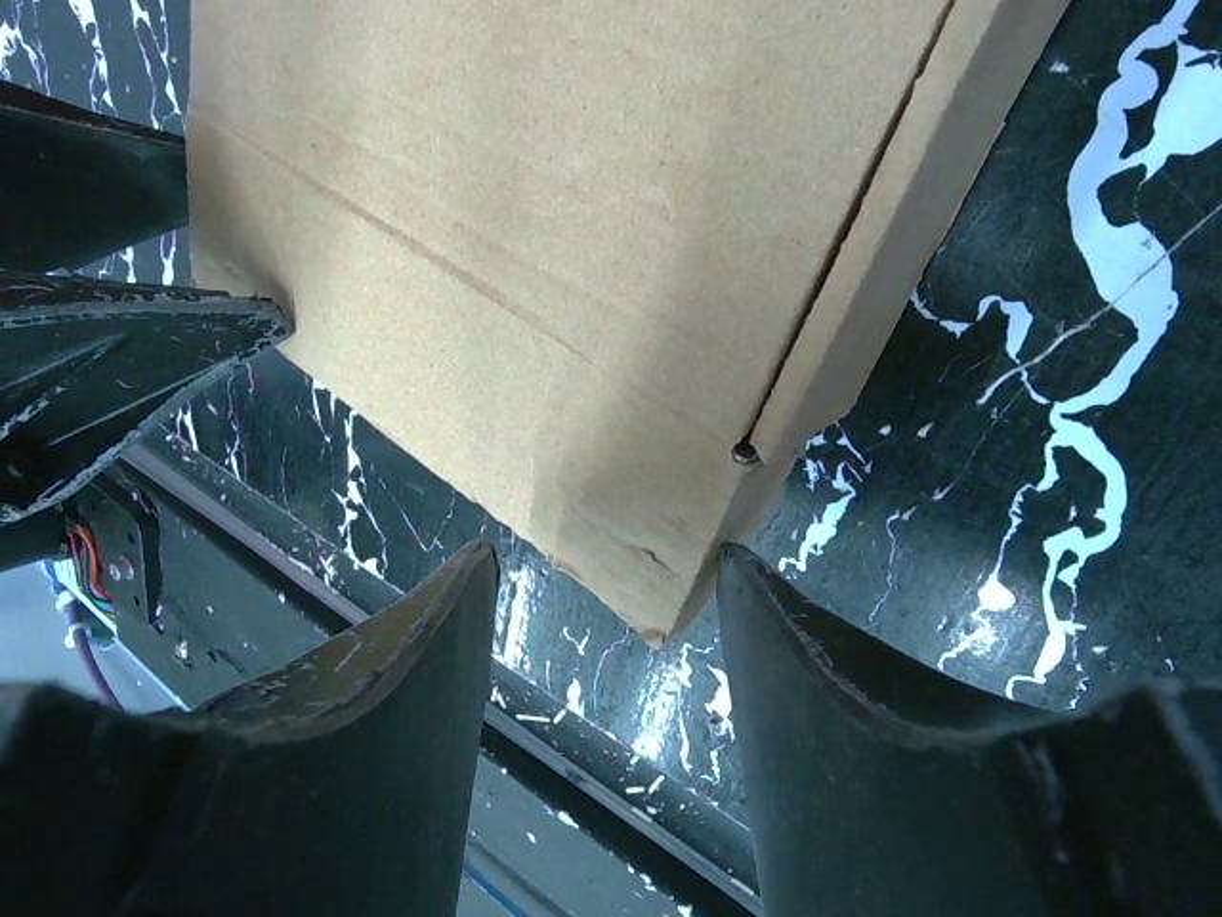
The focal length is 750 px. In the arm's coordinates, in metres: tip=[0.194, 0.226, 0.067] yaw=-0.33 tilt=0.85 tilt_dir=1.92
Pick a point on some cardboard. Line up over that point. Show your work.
Cardboard: pixel (592, 247)
Where the gripper would land: (618, 559)
Gap right in the picture ≈ -0.002 m
Gap up in the picture ≈ 0.061 m
Picture right, in the arm's axes = (cos(yaw), sin(yaw)) = (cos(-0.33), sin(-0.33)) = (0.946, -0.324)
Picture up, in the arm's axes = (-sin(yaw), cos(yaw)) = (0.324, 0.946)
Move = gap right × picture right + gap up × picture up = -0.002 × (0.946, -0.324) + 0.061 × (0.324, 0.946) = (0.018, 0.058) m
Target = tip + move = (0.194, 0.226) + (0.018, 0.058) = (0.212, 0.284) m
Length of the move = √(0.018² + 0.058²) = 0.061 m
Lined up to begin with (within 0.02 m)? 0.061 ≥ 0.02, so no
